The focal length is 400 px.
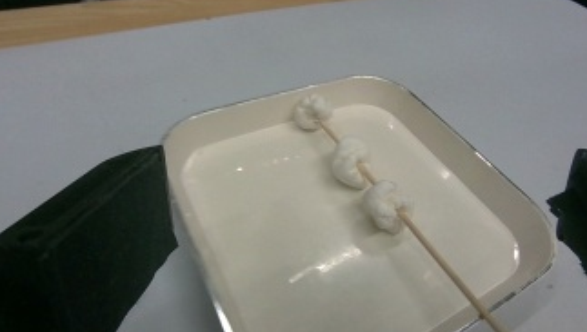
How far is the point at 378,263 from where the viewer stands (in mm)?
176

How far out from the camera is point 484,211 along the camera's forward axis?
0.20 metres

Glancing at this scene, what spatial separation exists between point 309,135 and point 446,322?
0.395ft

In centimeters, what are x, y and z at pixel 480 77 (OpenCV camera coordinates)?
(14.4, -6.9, 29.0)

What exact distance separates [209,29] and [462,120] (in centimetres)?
19.9

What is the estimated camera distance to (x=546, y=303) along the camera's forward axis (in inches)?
6.61

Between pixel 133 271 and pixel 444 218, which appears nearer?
pixel 133 271

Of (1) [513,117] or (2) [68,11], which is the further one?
(2) [68,11]

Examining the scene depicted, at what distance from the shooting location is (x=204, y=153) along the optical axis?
21.4 centimetres

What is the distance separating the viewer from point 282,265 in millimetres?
173

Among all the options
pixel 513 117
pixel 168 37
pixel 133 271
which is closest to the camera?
pixel 133 271

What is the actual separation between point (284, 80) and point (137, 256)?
0.20m

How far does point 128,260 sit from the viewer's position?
76mm

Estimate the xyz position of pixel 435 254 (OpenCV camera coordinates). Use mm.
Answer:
(61, 38, 166)

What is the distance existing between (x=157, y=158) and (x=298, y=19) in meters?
0.28

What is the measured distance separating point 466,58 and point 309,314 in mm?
247

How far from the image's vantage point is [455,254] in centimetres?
18.1

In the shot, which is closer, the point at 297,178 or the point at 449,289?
the point at 449,289

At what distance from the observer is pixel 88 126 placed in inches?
8.88

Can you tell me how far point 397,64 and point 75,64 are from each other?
0.727ft

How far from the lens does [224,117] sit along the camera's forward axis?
21.6 cm

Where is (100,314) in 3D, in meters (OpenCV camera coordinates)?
(-0.032, 0.025, 0.069)

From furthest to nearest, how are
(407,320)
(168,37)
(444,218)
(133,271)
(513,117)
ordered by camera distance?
1. (168,37)
2. (513,117)
3. (444,218)
4. (407,320)
5. (133,271)
